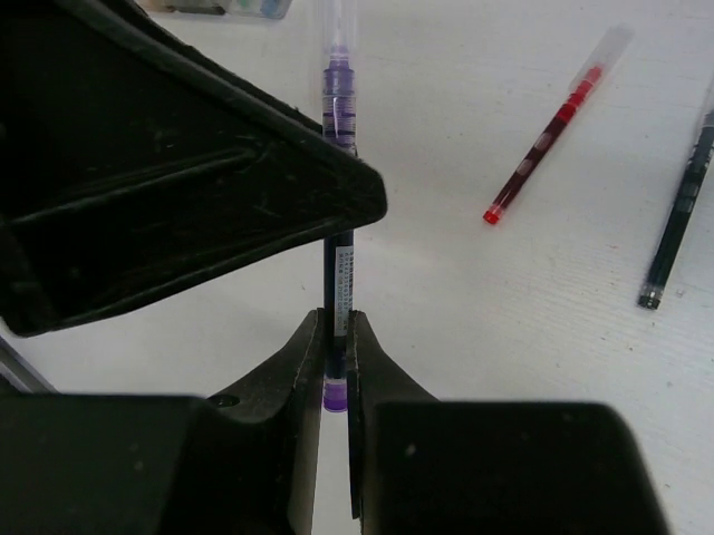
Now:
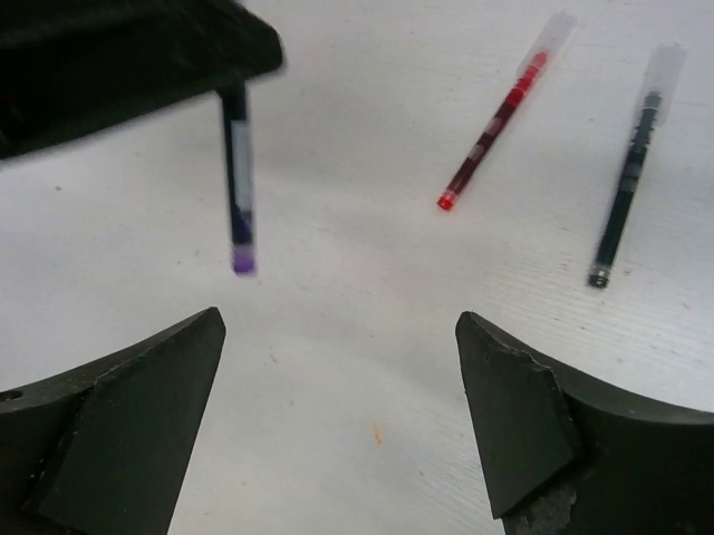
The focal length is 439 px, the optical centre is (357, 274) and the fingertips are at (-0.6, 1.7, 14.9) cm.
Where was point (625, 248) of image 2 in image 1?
[679, 269]
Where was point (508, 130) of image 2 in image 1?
[558, 145]
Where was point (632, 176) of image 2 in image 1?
[689, 196]
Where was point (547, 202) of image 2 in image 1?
[597, 219]
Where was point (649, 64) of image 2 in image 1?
[711, 80]
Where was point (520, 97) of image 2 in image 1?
[572, 112]
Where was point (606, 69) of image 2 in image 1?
[664, 85]
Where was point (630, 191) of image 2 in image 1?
[687, 211]
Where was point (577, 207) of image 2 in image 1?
[628, 225]
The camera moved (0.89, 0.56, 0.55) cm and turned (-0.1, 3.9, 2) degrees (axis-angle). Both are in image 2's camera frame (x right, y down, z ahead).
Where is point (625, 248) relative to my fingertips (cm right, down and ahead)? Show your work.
In image 1: (679, 269)
Lens distortion: small
Without the rotation = (679, 269) rotated by (0.1, -3.9, -2) degrees = (635, 258)
Disparity in x = 635 - 625 = 10 px
Pixels from centre = 635 - 357 = 278 px
Depth = (focal length * move right - pixels from centre * move ahead) / disparity = (439 * 0.89 - 278 * 0.55) / 10 = (390.71 - 152.9) / 10 = 237.81 / 10 = 23.8 cm
Right of the camera ~ 14.8 cm
Down from the camera ~ -1.4 cm
From the fingertips = (right, down, depth) - fingertips = (14.8, -1.4, 23.8) - (-0.6, 1.7, 14.9) = (15.4, -3.1, 8.9) cm
Between the fingers? no
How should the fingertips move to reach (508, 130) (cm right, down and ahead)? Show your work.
In image 1: (558, 145)
Lens distortion: small
Without the rotation = (558, 145) rotated by (0.1, -3.9, -2) degrees = (519, 142)
Disparity in y = 142 - 130 = 12 px
Pixels from centre = 142 - 274 = -132 px
Depth = (focal length * move down - pixels from centre * move ahead) / disparity = (439 * 0.56 - (-132) * 0.55) / 12 = (245.84 - (-72.6)) / 12 = 318.44 / 12 = 26.5 cm
Right of the camera = (x - centre x) * depth / focal length = (508 - 357) * 26.5 / 439 = 9.1 cm
Down from the camera = (y - centre y) * depth / focal length = (130 - 274) * 26.5 / 439 = -8.7 cm
From the fingertips = (right, down, depth) - fingertips = (9.1, -8.7, 26.5) - (-0.6, 1.7, 14.9) = (9.7, -10.4, 11.6) cm
Between the fingers? no
